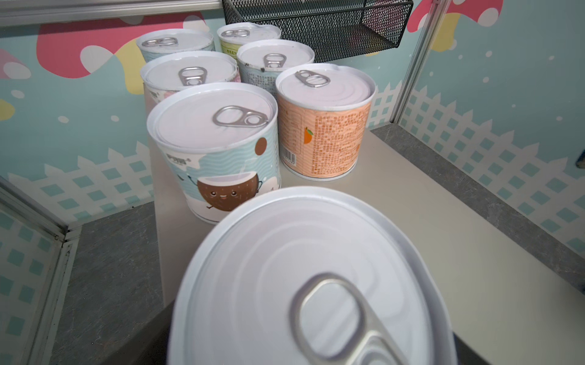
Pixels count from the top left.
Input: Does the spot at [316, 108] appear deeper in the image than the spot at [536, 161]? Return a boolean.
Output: False
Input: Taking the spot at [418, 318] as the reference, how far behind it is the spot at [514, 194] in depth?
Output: Approximately 21.9 inches.
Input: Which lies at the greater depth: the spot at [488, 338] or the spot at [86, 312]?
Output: The spot at [86, 312].
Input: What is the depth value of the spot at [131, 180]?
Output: Approximately 22.3 inches.
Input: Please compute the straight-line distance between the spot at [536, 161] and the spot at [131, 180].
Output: Approximately 43.8 inches.
